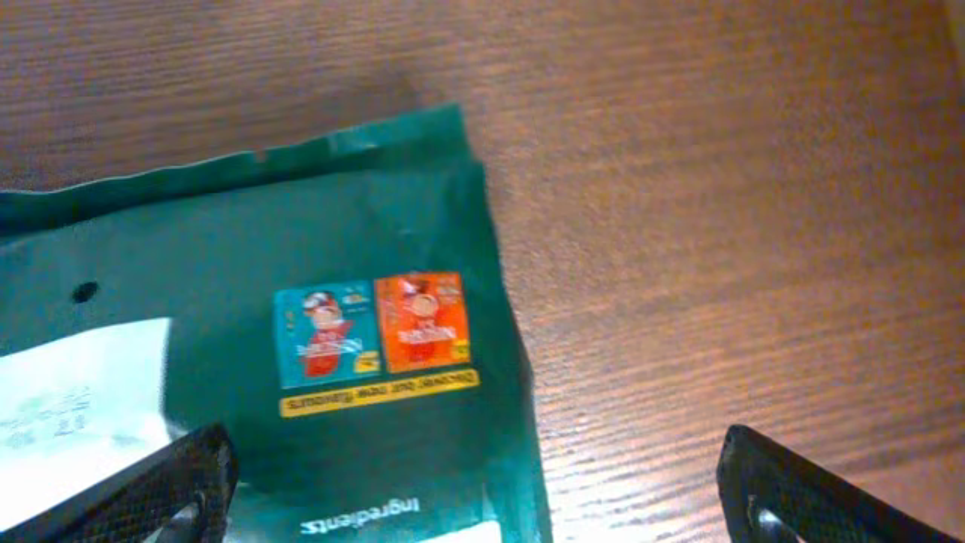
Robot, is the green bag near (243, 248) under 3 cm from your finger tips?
no

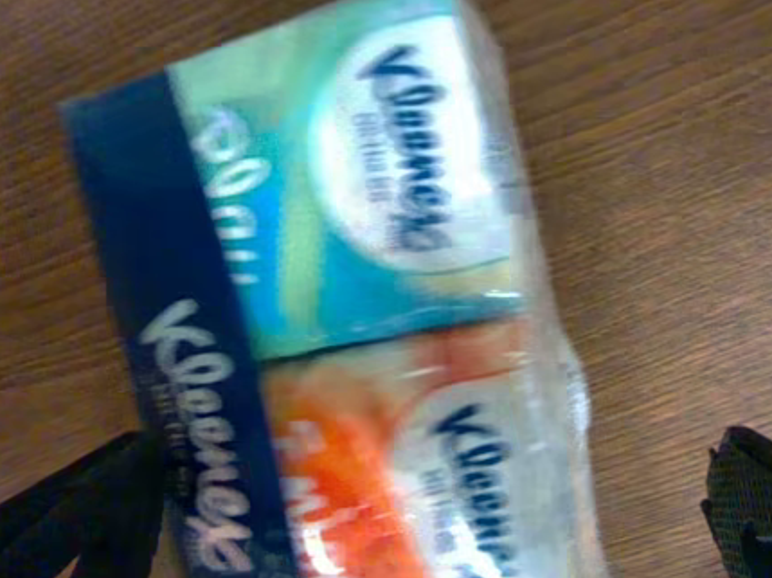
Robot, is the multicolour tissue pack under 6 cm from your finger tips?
yes

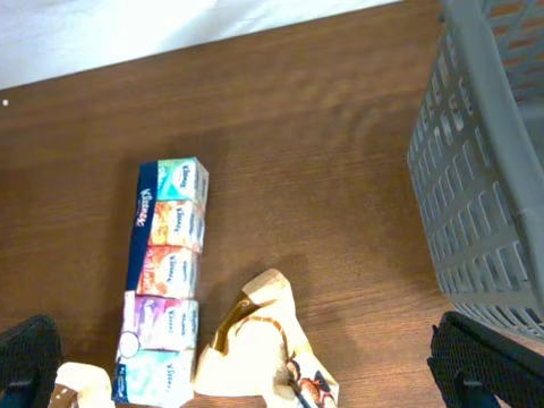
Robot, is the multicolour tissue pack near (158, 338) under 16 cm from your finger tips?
no

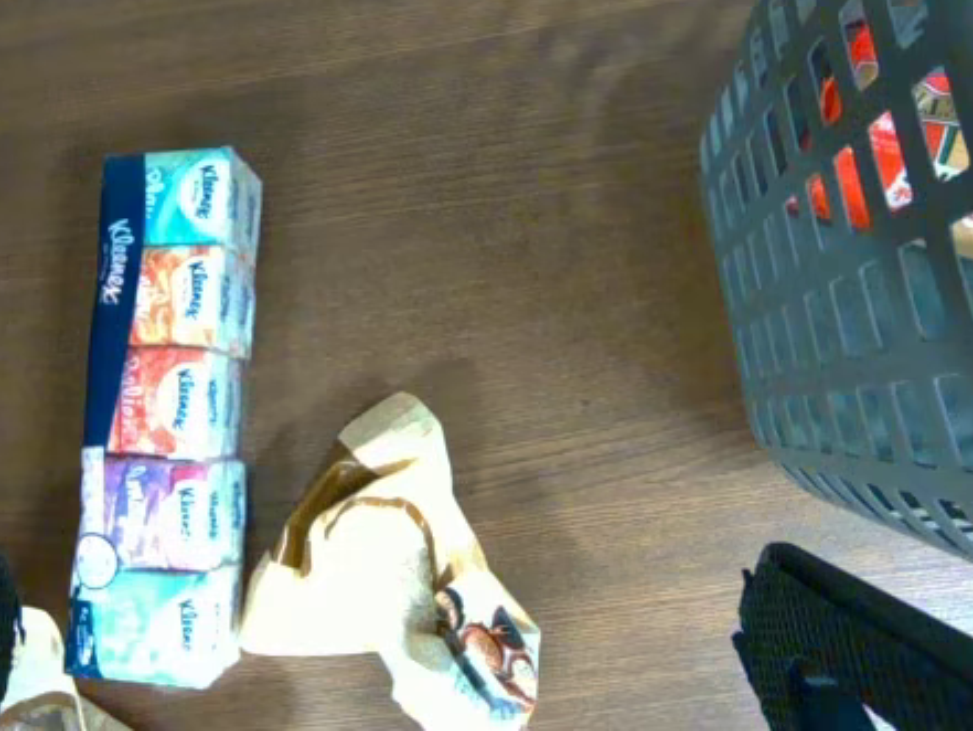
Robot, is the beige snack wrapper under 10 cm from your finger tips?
no

